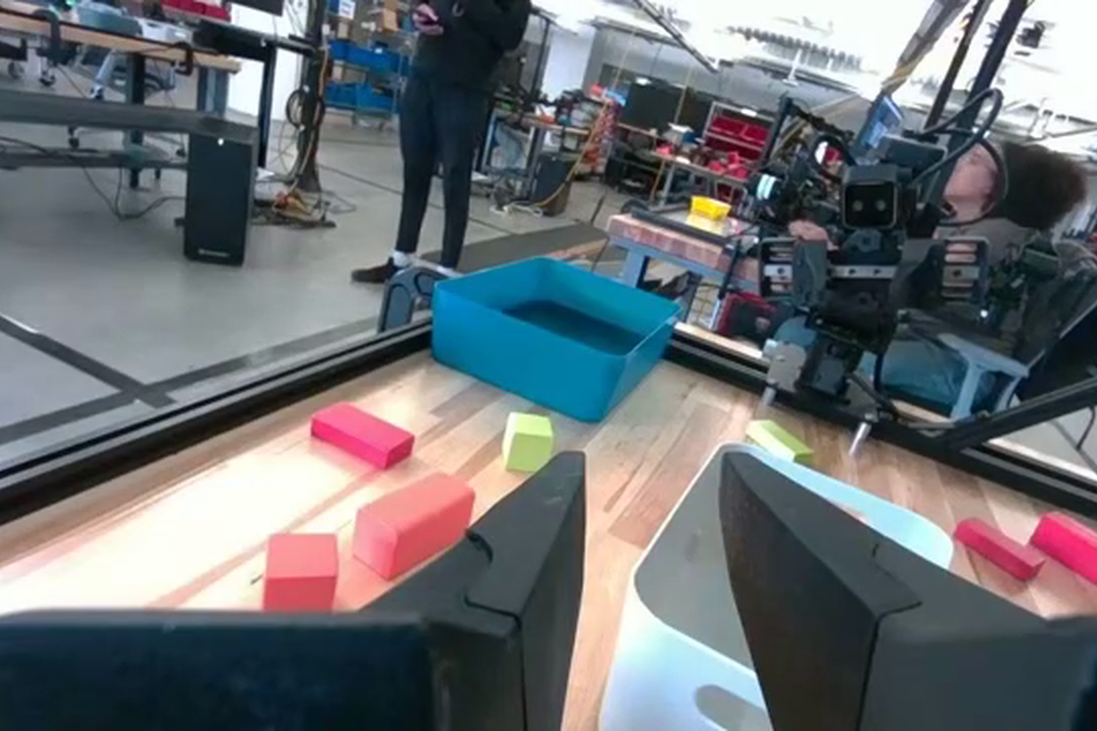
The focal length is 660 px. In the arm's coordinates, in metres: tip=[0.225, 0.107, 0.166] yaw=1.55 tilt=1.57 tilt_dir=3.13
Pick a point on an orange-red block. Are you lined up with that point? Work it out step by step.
Orange-red block: pixel (411, 524)
Where the gripper would land, going straight down: below the image
Offset right in the image ≈ -0.073 m
Offset up in the image ≈ 0.193 m
Image right, in the arm's axes = (cos(yaw), sin(yaw)) = (cos(1.55), sin(1.55)) = (0.021, 1.000)
Image up, in the arm's axes = (-sin(yaw), cos(yaw)) = (-1.000, 0.021)
Move = offset right * image right + offset up * image up = -0.073 * (0.021, 1.000) + 0.193 * (-1.000, 0.021) = (-0.195, -0.069) m
Goal = tip + move = (0.225, 0.107) + (-0.195, -0.069) = (0.030, 0.038) m
Distance to move = sqrt((-0.195)^2 + (-0.069)^2) = 0.207 m
Lined up (within 0.02 m)? 0.207 >= 0.02, so no
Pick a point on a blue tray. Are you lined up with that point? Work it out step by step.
Blue tray: pixel (551, 352)
Where the gripper would land, going straight down: below the image
Offset right in the image ≈ -0.026 m
Offset up in the image ≈ 0.427 m
Image right, in the arm's axes = (cos(yaw), sin(yaw)) = (cos(1.55), sin(1.55)) = (0.021, 1.000)
Image up, in the arm's axes = (-sin(yaw), cos(yaw)) = (-1.000, 0.021)
Move = offset right * image right + offset up * image up = -0.026 * (0.021, 1.000) + 0.427 * (-1.000, 0.021) = (-0.428, -0.017) m
Goal = tip + move = (0.225, 0.107) + (-0.428, -0.017) = (-0.203, 0.090) m
Distance to move = sqrt((-0.428)^2 + (-0.017)^2) = 0.428 m
Lined up (within 0.02 m)? 0.428 >= 0.02, so no
